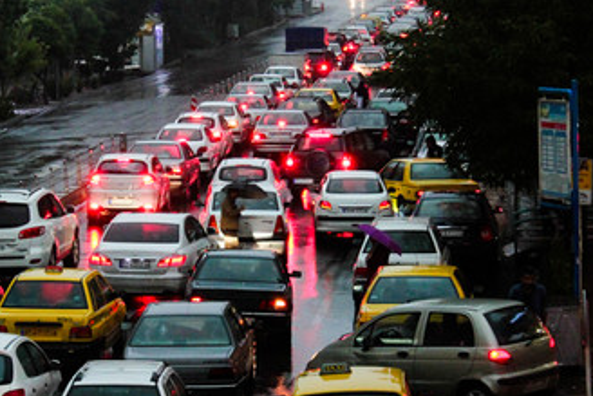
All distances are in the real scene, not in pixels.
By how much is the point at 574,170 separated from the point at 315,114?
33869 mm

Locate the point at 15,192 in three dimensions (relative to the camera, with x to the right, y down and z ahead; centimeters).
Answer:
(-520, -10, 3097)

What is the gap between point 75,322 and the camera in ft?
75.3

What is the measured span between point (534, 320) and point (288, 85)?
52.8 meters

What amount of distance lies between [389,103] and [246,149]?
5.08 metres

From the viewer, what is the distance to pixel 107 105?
71934 mm

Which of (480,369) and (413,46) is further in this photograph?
(413,46)

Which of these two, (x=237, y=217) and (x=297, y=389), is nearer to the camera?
(x=297, y=389)

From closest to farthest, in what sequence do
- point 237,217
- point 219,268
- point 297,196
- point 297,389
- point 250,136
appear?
point 297,389
point 219,268
point 237,217
point 297,196
point 250,136

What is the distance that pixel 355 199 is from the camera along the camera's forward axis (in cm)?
3541

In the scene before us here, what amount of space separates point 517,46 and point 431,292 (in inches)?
245

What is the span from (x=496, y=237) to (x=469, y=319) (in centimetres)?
1065

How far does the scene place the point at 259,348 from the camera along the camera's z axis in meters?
25.7

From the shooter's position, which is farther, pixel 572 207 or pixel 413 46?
pixel 413 46

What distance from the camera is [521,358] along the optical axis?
20.7m

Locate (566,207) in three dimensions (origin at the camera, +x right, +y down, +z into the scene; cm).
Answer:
(357, 12, 2259)

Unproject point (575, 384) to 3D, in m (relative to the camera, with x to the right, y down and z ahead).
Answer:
(3.80, 2.54, 23.25)

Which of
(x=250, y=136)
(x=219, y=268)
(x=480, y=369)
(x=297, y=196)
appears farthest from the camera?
(x=250, y=136)

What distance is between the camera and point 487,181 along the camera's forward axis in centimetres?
3144

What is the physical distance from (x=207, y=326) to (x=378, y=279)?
12.1 feet

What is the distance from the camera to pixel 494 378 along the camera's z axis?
67.2 feet

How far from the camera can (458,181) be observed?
36888mm

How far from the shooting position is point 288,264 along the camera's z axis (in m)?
33.7
